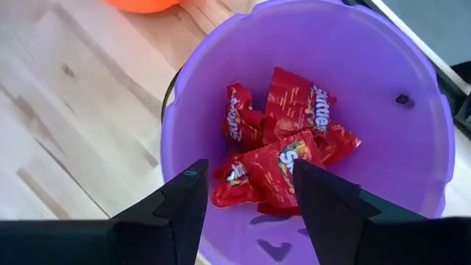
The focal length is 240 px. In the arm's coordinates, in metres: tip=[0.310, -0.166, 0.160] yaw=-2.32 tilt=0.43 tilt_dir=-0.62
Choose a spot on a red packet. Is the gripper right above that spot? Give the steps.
Red packet: at (236, 191)
Where the gripper would land: (253, 159)
Gap right in the image ≈ -0.016 m
Gap up in the image ≈ -0.028 m
Image right, in the arm's axes = (cos(yaw), sin(yaw)) = (cos(-2.32), sin(-2.32)) = (-0.681, -0.732)
Image up, in the arm's axes = (-sin(yaw), cos(yaw)) = (0.732, -0.681)
Move = gap right * image right + gap up * image up = -0.016 * (-0.681, -0.732) + (-0.028) * (0.732, -0.681) = (-0.010, 0.031) m
Goal = tip + move = (0.310, -0.166) + (-0.010, 0.031) = (0.300, -0.135) m
Distance to move = sqrt((-0.010)^2 + 0.031^2) = 0.033 m
Lined up (within 0.02 m)? 0.033 >= 0.02, so no
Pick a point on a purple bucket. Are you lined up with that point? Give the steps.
Purple bucket: at (327, 40)
Where the gripper would land: (253, 159)
Gap right in the image ≈ 0.052 m
Gap up in the image ≈ 0.087 m
Image right, in the arm's axes = (cos(yaw), sin(yaw)) = (cos(-2.32), sin(-2.32)) = (-0.681, -0.732)
Image up, in the arm's axes = (-sin(yaw), cos(yaw)) = (0.732, -0.681)
Move = gap right * image right + gap up * image up = 0.052 * (-0.681, -0.732) + 0.087 * (0.732, -0.681) = (0.028, -0.097) m
Goal = tip + move = (0.310, -0.166) + (0.028, -0.097) = (0.338, -0.263) m
Distance to move = sqrt(0.028^2 + (-0.097)^2) = 0.101 m
Lined up (within 0.02 m)? 0.101 >= 0.02, so no
